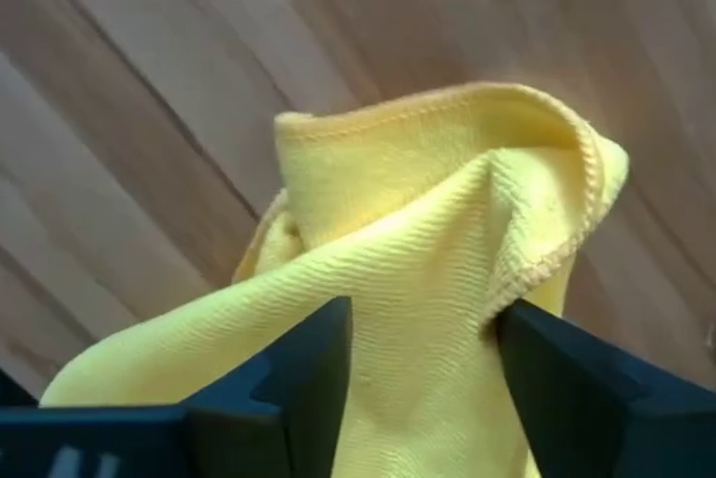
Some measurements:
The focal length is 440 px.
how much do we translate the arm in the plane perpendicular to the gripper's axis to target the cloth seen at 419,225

left by 2 millimeters / up by 19 millimeters

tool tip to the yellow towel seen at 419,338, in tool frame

left by 1 millimeter / down by 13 millimeters / forward by 9 millimeters

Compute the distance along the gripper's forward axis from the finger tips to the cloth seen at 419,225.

13 millimeters

